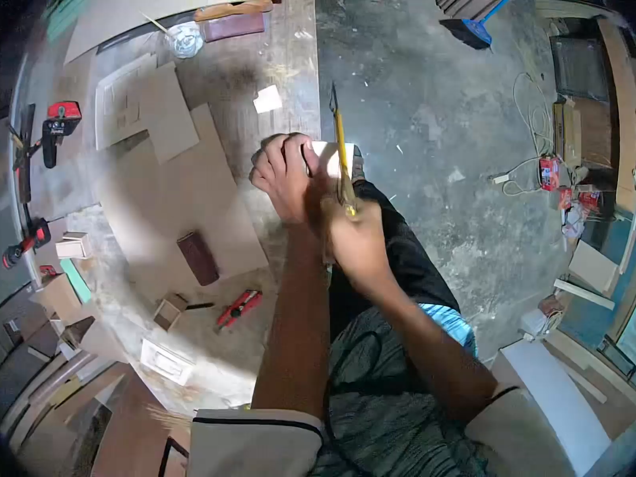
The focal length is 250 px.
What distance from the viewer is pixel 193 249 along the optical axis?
40.7cm

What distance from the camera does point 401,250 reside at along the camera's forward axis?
0.633m

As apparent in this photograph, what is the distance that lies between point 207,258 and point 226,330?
191 mm

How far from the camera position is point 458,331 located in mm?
441

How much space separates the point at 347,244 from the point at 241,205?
0.766 ft

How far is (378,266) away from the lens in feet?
0.834

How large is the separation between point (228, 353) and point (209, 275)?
0.235 meters

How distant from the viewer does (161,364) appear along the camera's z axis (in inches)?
21.50

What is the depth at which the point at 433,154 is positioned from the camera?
115.9cm

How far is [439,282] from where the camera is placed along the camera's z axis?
21.85 inches

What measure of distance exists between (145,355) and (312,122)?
2.500 ft

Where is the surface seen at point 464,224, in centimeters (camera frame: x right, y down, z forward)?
(90.4, -9.3, 131.6)

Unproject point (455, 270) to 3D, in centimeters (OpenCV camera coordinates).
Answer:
(88.6, 20.1, 139.6)

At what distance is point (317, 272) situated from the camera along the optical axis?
13.03 inches

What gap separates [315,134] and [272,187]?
11.0cm

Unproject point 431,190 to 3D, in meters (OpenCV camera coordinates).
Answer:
(0.628, -0.272, 1.236)

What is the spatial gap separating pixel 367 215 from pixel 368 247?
4.5 cm

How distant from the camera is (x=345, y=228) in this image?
0.261 meters
